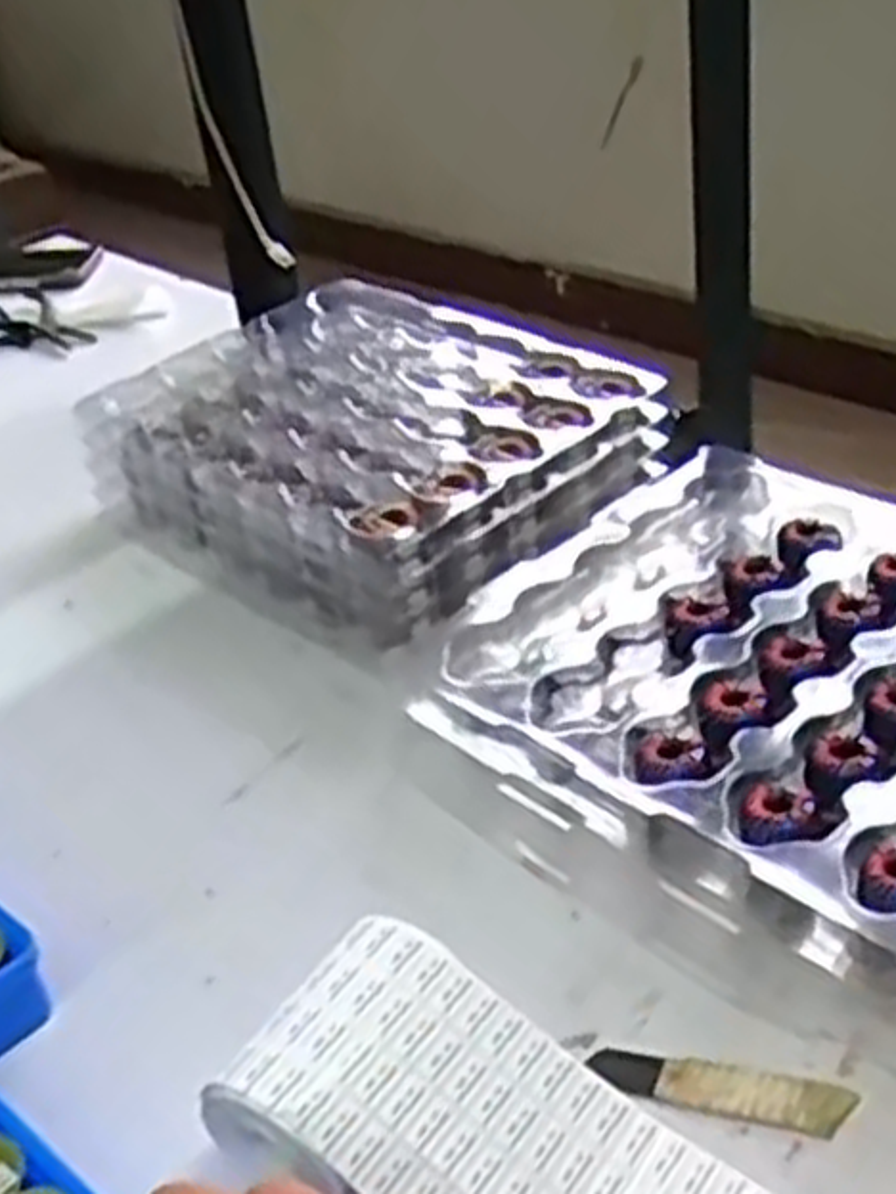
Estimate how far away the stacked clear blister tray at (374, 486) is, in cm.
88.8
